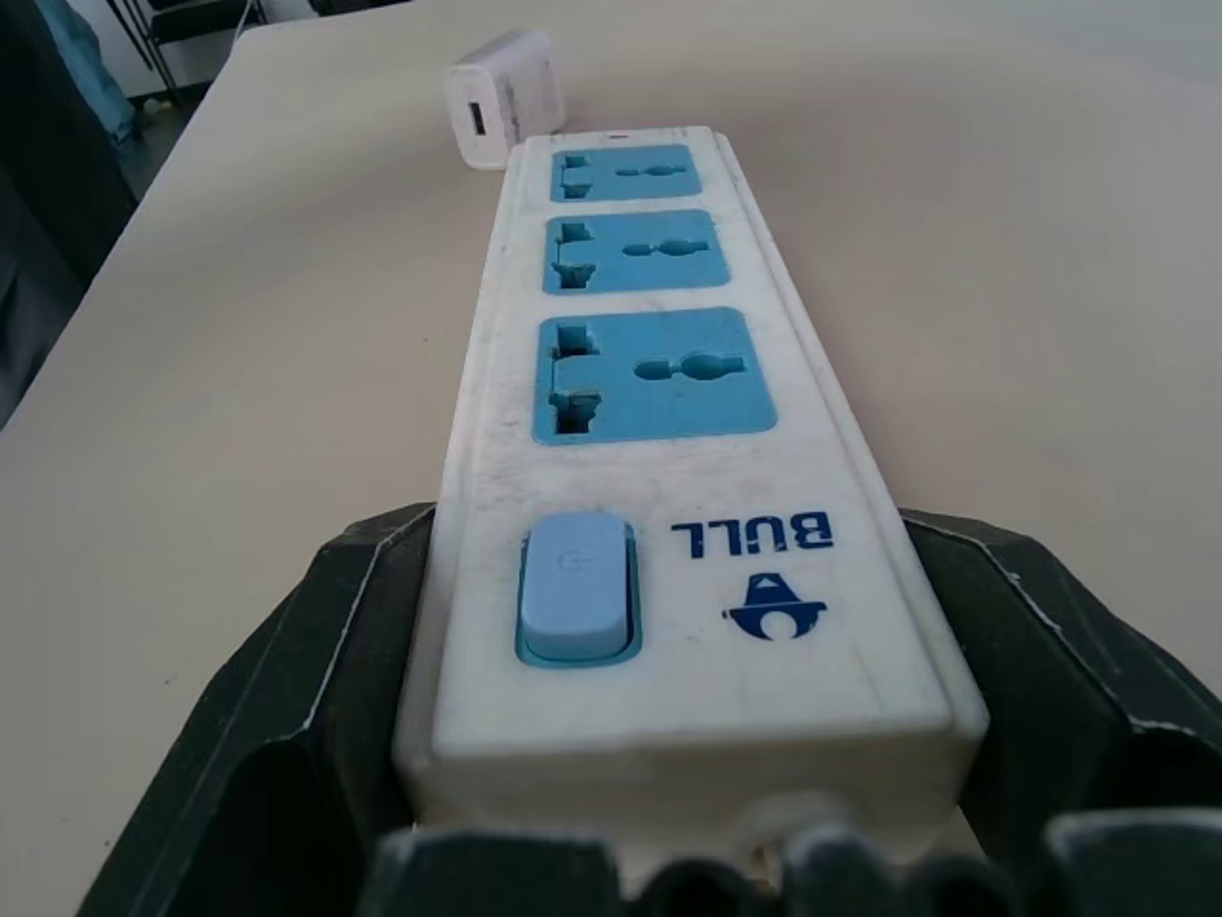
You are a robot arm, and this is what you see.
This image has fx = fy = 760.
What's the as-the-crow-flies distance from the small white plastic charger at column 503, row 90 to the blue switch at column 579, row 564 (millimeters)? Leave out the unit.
223
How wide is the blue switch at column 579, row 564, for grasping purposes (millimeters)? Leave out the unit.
11
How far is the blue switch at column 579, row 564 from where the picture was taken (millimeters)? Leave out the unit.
76
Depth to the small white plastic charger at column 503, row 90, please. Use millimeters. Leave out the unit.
252
